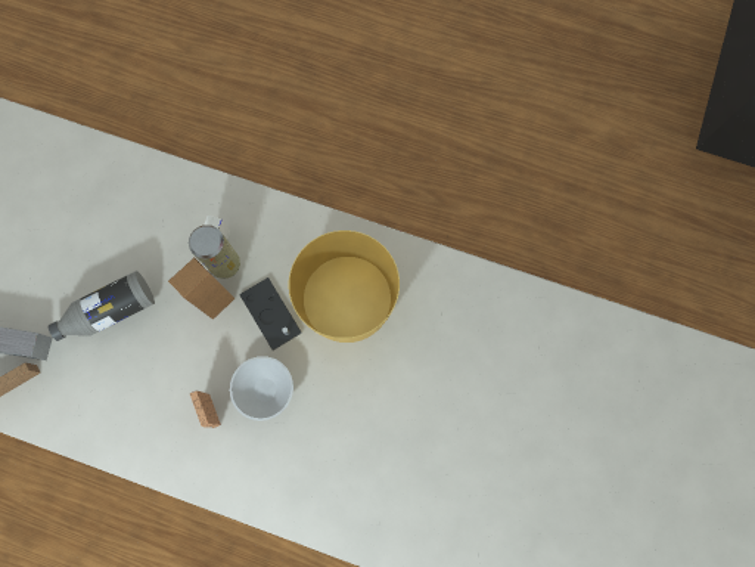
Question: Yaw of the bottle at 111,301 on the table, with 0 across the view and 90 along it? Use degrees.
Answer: 28 degrees.

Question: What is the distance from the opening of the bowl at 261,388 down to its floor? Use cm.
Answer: 4 cm.

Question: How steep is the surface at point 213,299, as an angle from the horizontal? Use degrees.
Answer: 90 degrees.

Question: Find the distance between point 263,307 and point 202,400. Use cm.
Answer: 18 cm.

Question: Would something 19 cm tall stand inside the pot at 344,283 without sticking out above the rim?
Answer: Nope.

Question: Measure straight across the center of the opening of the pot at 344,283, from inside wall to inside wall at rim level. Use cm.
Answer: 16 cm.

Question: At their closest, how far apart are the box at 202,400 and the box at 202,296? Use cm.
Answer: 12 cm.

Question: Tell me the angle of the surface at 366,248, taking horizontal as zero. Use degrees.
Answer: 85 degrees.

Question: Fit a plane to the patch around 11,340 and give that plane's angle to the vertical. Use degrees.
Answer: 90 degrees.

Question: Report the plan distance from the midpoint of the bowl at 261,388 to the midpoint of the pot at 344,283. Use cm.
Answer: 20 cm.

